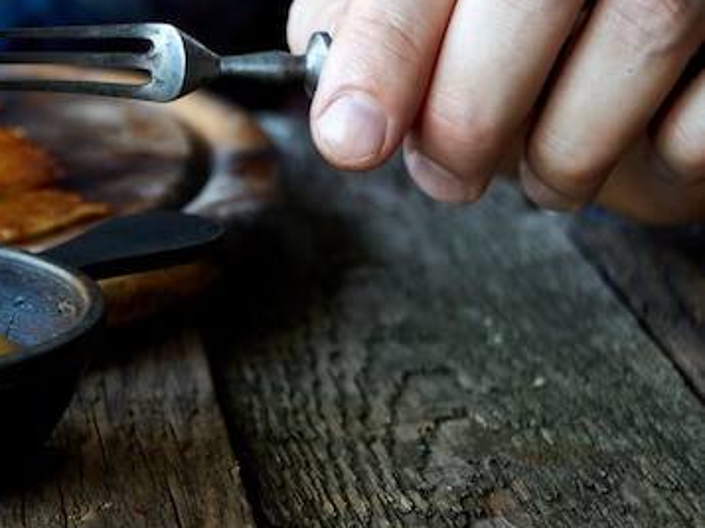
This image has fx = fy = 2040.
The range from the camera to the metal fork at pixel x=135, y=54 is 0.431 m.
